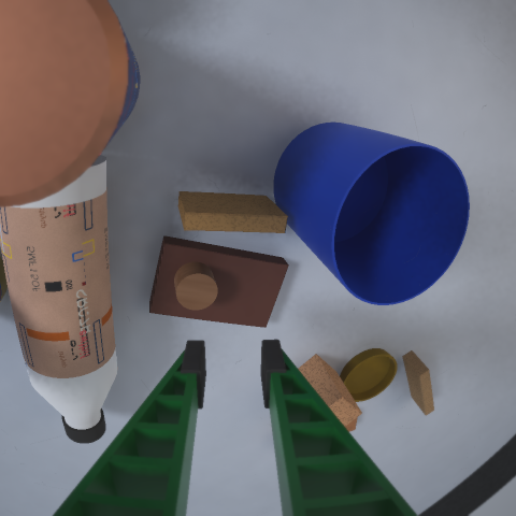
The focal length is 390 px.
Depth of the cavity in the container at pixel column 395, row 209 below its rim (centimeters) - 7.5 centimeters
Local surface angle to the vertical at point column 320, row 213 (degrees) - 0 deg
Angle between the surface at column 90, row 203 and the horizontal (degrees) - 54 deg
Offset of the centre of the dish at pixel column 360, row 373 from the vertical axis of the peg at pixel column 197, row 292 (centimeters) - 18.4 centimeters
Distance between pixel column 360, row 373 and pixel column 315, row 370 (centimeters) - 5.9 centimeters
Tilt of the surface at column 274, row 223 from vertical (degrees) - 88 deg
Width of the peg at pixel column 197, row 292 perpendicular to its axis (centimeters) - 2.4 centimeters
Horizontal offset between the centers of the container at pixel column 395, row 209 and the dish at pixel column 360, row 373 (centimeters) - 17.6 centimeters
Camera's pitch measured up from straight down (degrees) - 29 deg
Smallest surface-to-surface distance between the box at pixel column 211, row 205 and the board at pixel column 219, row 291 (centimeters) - 1.9 centimeters
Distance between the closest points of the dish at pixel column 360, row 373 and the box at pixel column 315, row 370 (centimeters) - 0.4 centimeters
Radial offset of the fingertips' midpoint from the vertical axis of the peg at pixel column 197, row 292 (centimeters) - 0.9 centimeters
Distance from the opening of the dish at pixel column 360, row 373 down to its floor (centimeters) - 0.8 centimeters
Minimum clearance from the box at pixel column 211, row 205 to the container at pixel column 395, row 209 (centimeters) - 0.4 centimeters
